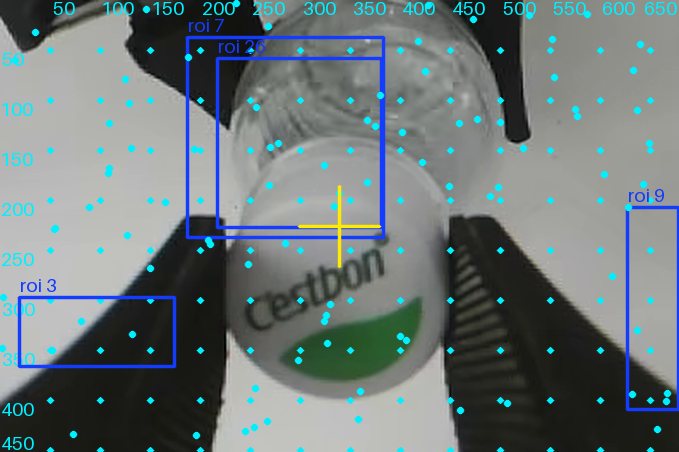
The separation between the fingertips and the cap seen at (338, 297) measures 2cm.
